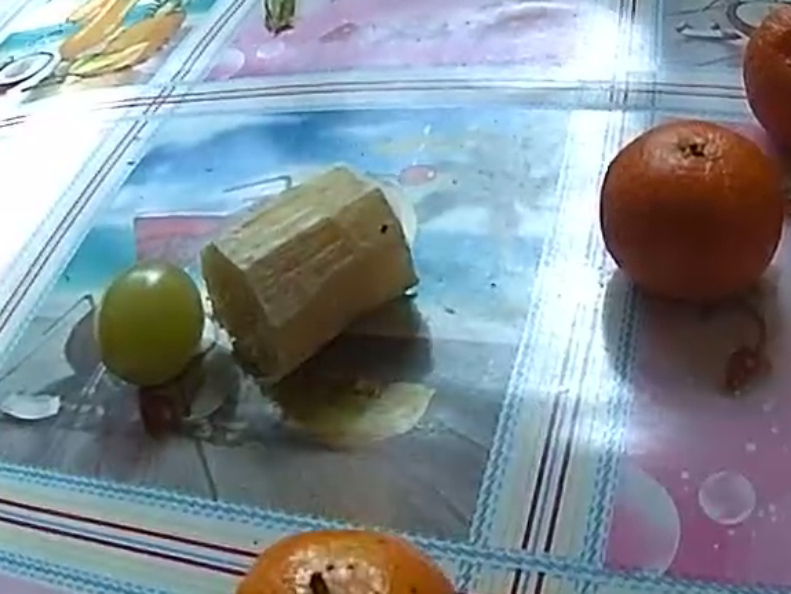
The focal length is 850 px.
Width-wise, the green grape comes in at 23 millimeters.
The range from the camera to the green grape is 169 millimeters.
